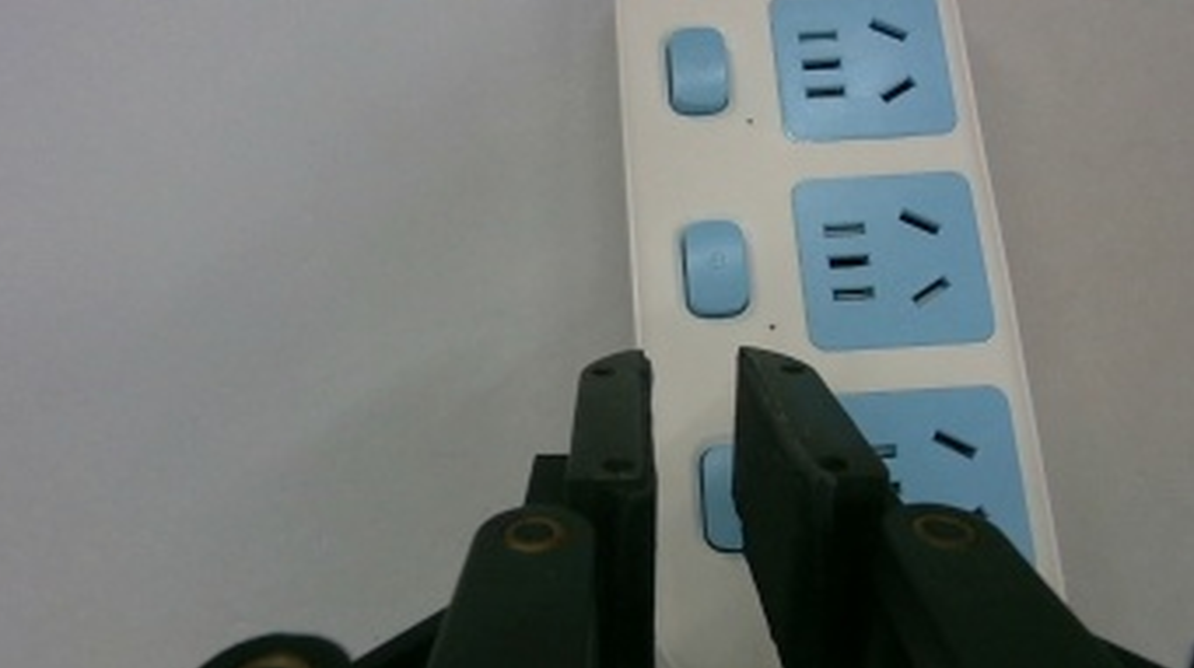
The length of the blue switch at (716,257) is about 2 centimetres.
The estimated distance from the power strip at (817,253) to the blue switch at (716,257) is 2 centimetres.
